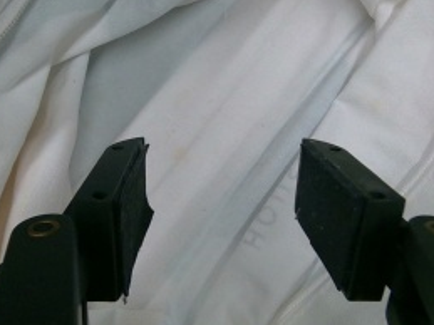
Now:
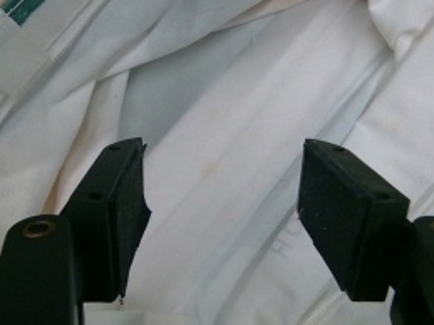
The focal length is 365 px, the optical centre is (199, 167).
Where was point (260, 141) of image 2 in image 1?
[233, 123]
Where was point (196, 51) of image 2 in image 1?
[164, 27]
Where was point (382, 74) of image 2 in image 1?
[363, 46]
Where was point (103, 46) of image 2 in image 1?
[53, 25]
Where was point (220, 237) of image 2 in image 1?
[193, 227]
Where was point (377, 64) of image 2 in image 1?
[357, 35]
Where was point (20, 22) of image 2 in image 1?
out of view
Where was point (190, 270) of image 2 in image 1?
[162, 264]
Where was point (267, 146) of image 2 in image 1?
[241, 129]
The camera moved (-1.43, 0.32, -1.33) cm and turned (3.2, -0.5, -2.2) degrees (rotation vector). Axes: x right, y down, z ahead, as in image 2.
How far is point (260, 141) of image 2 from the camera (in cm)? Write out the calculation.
In image 1: (233, 123)
Lens distortion: small
Without the rotation = (233, 123) rotated by (-3.2, 0.5, 2.2) degrees = (237, 145)
Disparity in x = 237 - 260 = -23 px
Pixels from centre = 237 - 199 = 38 px
Depth = (focal length · move right - pixels from centre · move ahead) / disparity = (365 · (-1.43) - 38 · (-1.33)) / (-23) = (-521.95 - (-50.54)) / (-23) = -471.41 / (-23) = 20.5 cm
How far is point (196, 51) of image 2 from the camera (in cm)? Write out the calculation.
In image 1: (164, 27)
Lens distortion: small
Without the rotation = (164, 27) rotated by (-3.2, 0.5, 2.2) degrees = (173, 49)
Disparity in x = 173 - 196 = -23 px
Pixels from centre = 173 - 199 = -26 px
Depth = (focal length · move right - pixels from centre · move ahead) / disparity = (365 · (-1.43) - (-26) · (-1.33)) / (-23) = (-521.95 - 34.58) / (-23) = -556.53 / (-23) = 24.2 cm
